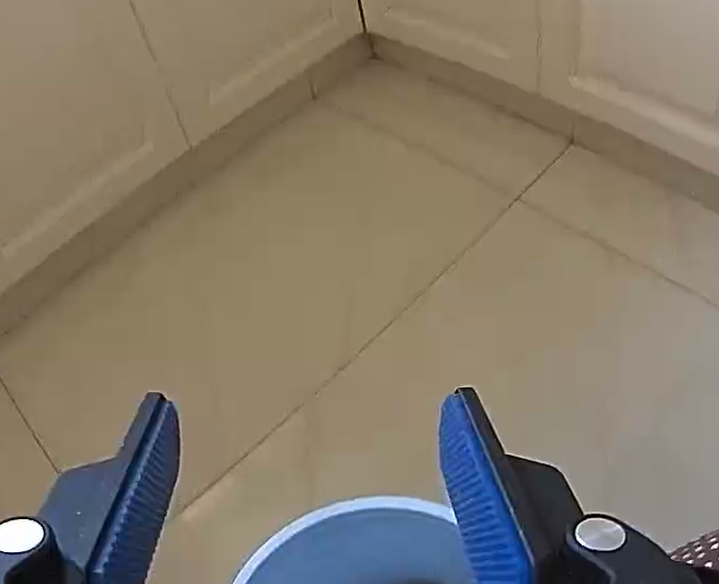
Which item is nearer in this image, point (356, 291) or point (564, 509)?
point (564, 509)

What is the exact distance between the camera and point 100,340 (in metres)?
1.00

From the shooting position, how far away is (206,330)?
0.98m

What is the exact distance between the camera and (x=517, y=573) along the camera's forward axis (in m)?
0.08

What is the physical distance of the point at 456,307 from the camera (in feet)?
3.08

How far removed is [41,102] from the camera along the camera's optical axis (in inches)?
34.06

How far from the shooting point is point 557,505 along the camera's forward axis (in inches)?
3.42

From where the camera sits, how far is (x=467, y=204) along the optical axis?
3.458 ft

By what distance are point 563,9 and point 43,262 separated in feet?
2.96

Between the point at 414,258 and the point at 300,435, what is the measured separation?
12.51 inches

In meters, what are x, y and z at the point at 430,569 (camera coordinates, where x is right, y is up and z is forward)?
(0.069, -0.260, 0.596)

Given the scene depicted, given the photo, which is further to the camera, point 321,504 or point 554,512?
point 321,504

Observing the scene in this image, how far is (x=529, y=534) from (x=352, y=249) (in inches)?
37.72

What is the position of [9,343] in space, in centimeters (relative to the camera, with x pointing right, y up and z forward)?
(-57.9, -9.4, 102.2)

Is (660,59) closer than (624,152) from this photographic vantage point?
Yes

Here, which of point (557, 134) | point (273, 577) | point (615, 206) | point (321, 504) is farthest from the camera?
point (557, 134)

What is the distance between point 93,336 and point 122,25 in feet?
1.58

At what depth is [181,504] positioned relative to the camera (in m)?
0.82

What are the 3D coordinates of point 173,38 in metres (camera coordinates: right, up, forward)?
(-0.287, 0.393, 0.976)

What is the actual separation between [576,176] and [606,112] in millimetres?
120

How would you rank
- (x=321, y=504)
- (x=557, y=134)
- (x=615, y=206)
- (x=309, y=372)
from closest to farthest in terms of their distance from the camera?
(x=321, y=504), (x=309, y=372), (x=615, y=206), (x=557, y=134)

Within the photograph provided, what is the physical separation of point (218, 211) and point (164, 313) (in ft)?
0.72

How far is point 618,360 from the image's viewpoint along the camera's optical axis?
0.84 meters
